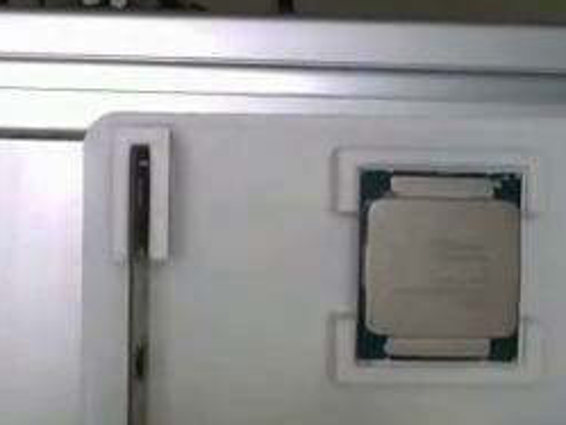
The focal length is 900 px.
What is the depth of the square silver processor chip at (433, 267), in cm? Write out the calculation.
Actual size ~ 4.1 cm
Edges: (364, 266), (516, 270)
Size in the image = sqrt((516 - 364)**2 + (270 - 266)**2) = 152 px
Distance = focal length * actual size / size in the image = 900 * 4.1 / 152 = 24.3 cm
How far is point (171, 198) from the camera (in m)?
0.255
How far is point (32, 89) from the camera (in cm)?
26.3
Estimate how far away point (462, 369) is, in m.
0.246
